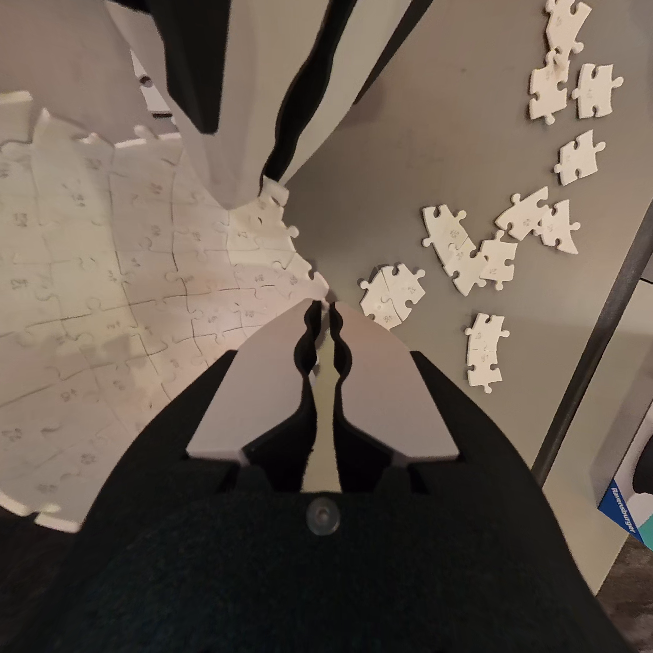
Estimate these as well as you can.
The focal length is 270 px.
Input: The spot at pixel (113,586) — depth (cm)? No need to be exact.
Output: 4 cm
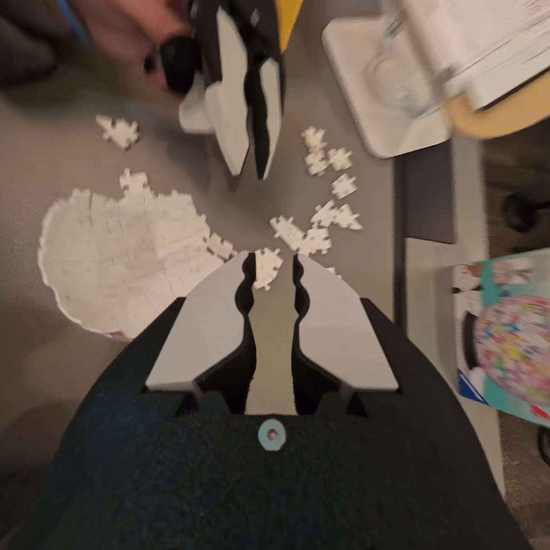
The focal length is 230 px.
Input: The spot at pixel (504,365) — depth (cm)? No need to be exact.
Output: 28 cm
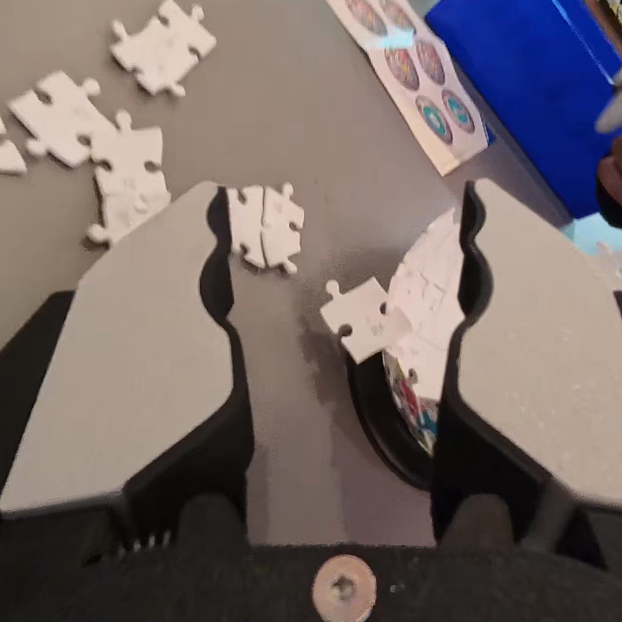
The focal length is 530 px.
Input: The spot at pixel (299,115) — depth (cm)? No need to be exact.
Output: 28 cm
